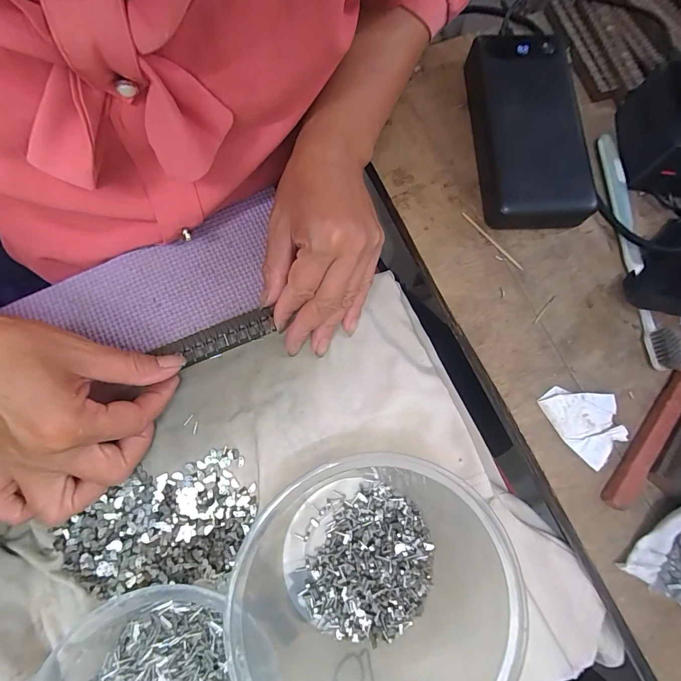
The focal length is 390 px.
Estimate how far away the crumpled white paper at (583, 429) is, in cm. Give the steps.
Endpoints: (541, 396), (607, 461)
Real size: about 6.0 cm
Apparent size = sqrt((607 - 541)^2 + (461 - 396)^2) = 93 px
Distance = focal length * real size / apparent size = 390 * 6.0 / 93 = 25.2 cm
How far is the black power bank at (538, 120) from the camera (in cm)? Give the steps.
Endpoints: (515, 35), (543, 229)
Real size: about 14.7 cm
Apparent size = sqrt((543 - 515)^2 + (229 - 35)^2) = 196 px
Distance = focal length * real size / apparent size = 390 * 14.7 / 196 = 29.2 cm
